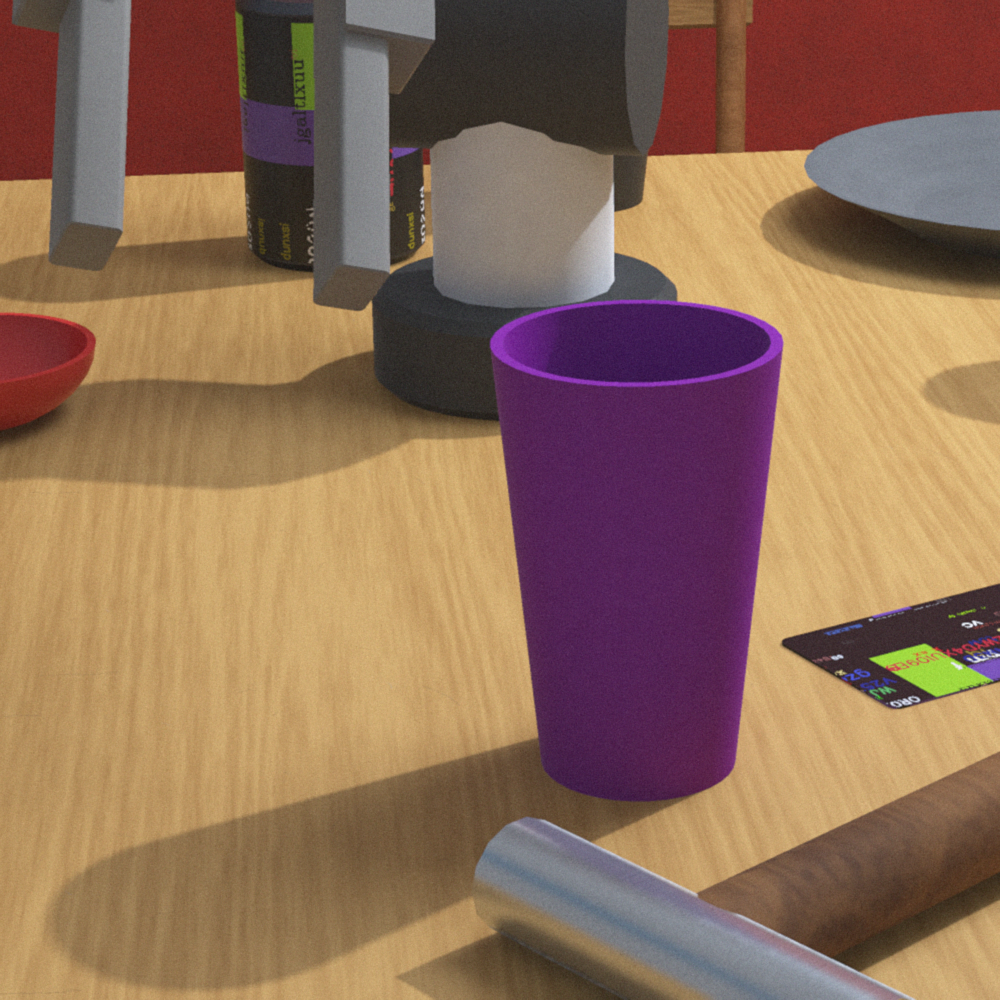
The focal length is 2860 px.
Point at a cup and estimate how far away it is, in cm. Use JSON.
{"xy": [637, 532], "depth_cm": 67.4}
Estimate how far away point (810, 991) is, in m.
0.57
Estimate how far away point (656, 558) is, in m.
0.68
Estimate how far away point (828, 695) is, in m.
0.76
